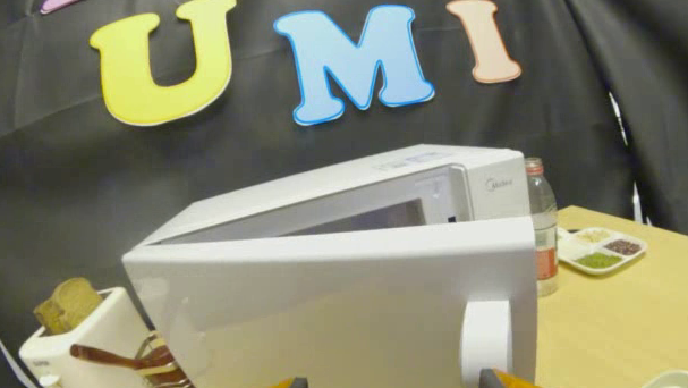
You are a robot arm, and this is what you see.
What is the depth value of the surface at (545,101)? About 97.1 centimetres.
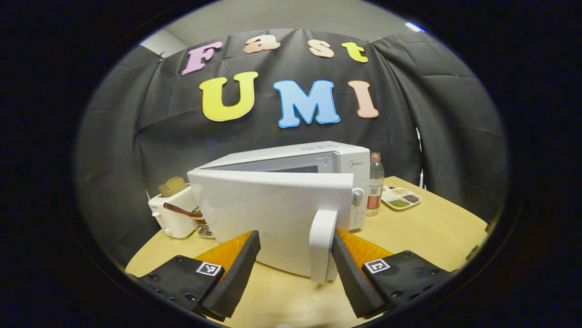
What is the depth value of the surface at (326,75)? About 75.8 centimetres.
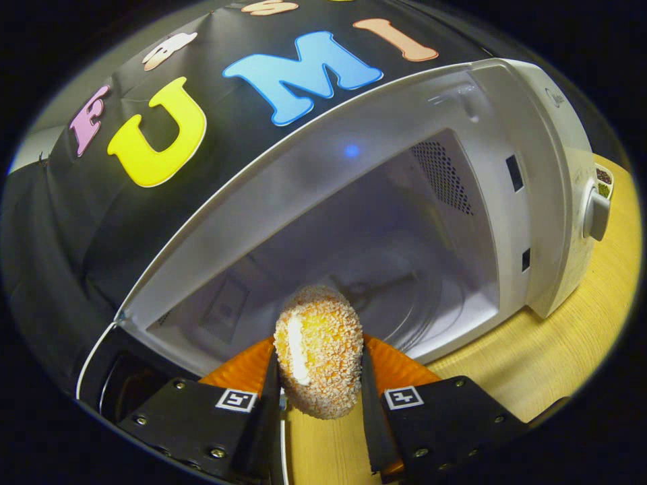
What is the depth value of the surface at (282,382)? About 9.3 centimetres.
